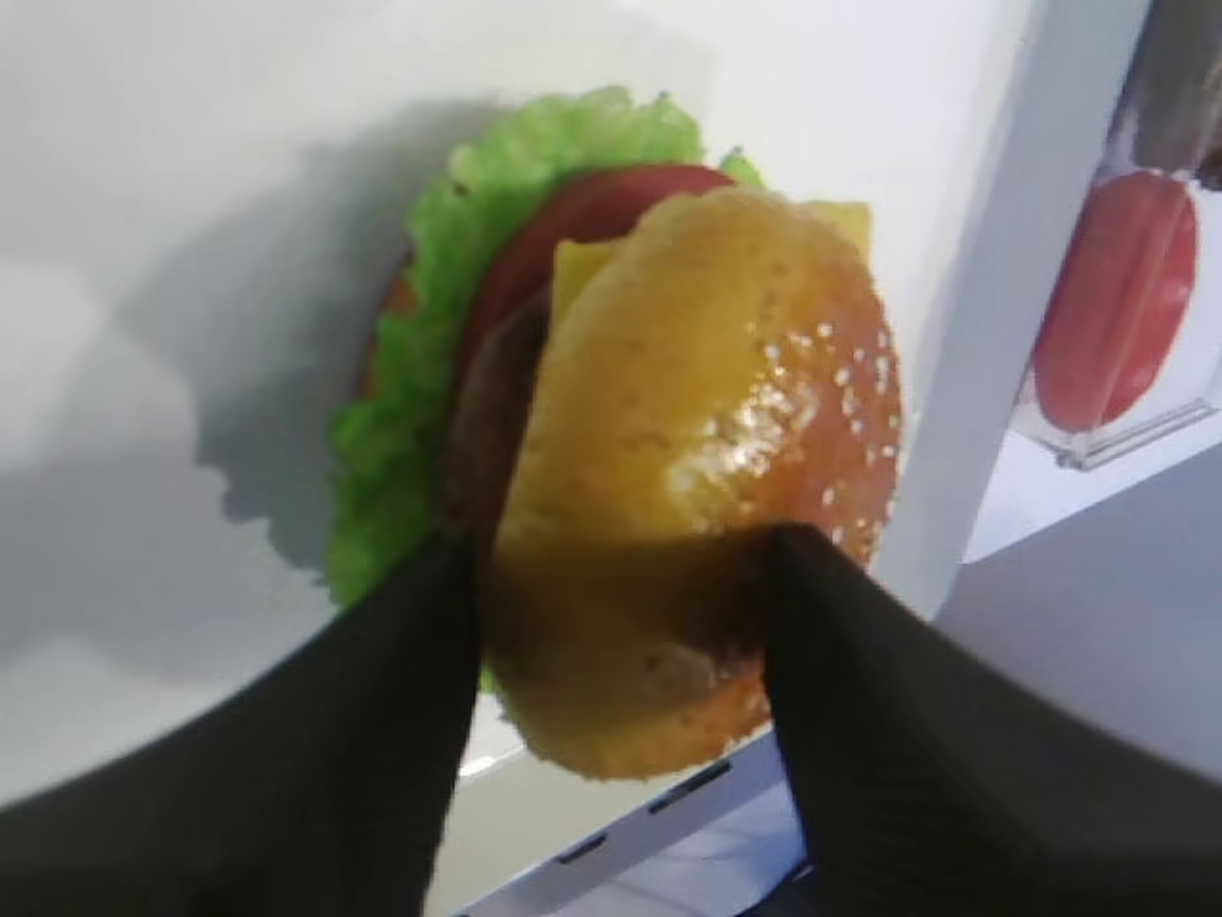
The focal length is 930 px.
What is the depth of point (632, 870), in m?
0.543
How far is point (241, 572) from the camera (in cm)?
16.5
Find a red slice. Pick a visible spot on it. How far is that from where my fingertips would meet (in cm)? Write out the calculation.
Where the fingertips would meet: pixel (621, 630), depth ≈ 12.1 cm
Red slice: pixel (1121, 295), depth ≈ 27.3 cm
Forward = object depth - fingertip depth = 27.3 - 12.1 = 15.2 cm
Right of the fingertips ≈ 14.6 cm
Down from the fingertips ≈ -6.2 cm
Total distance = √(forward² + right² + down²) = √(15.2² + 14.6² + (-6.2)²) = 22.0 cm
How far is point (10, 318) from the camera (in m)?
0.126
